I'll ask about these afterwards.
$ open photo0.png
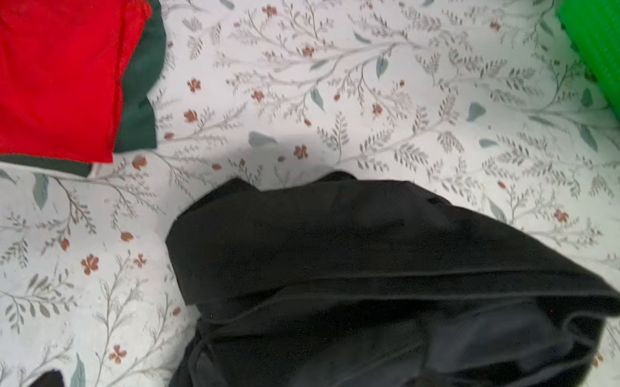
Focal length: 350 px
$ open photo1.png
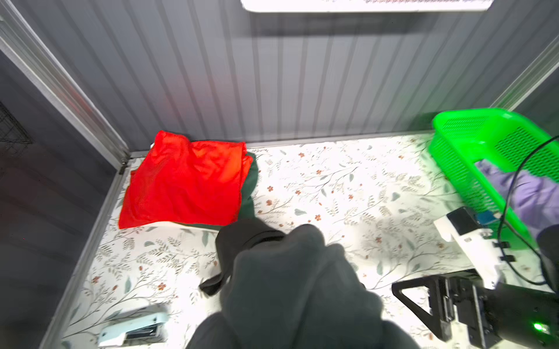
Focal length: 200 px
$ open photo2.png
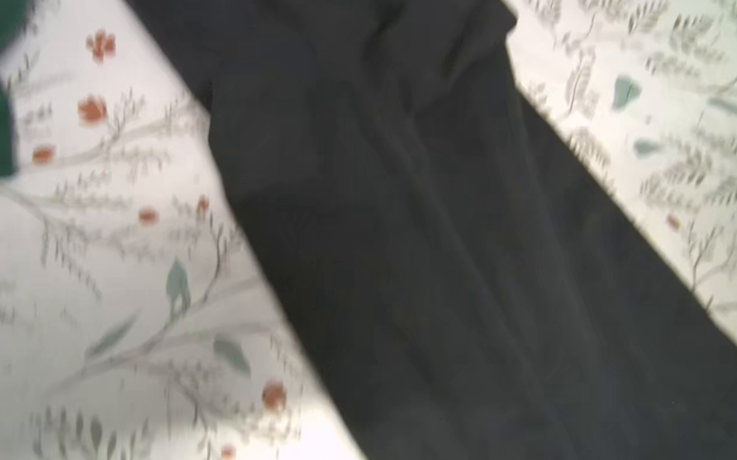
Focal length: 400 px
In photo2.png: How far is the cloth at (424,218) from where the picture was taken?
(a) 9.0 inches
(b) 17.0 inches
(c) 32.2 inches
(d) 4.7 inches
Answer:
a
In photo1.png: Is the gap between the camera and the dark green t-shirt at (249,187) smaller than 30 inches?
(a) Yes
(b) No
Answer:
a
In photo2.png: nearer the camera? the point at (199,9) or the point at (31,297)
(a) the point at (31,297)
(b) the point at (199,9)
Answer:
a
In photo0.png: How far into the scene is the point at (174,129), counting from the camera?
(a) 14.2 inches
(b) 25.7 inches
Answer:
a
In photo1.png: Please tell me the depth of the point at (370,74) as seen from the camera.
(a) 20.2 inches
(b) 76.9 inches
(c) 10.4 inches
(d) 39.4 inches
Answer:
a
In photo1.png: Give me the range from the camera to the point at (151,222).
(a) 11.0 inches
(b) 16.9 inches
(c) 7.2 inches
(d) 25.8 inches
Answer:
b
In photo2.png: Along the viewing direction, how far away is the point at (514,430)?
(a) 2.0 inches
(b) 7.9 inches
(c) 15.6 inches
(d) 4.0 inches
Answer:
b
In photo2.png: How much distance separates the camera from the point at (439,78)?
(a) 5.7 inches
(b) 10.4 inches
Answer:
b
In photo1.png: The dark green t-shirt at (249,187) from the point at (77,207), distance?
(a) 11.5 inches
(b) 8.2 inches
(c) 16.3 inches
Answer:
c
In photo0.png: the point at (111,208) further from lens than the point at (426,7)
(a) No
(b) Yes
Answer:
a
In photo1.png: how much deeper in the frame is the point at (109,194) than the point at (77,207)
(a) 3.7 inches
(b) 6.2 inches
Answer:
a
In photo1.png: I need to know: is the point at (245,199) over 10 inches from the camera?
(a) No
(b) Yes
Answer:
b
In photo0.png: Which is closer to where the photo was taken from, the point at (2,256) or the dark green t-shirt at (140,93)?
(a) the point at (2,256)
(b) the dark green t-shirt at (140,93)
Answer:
a
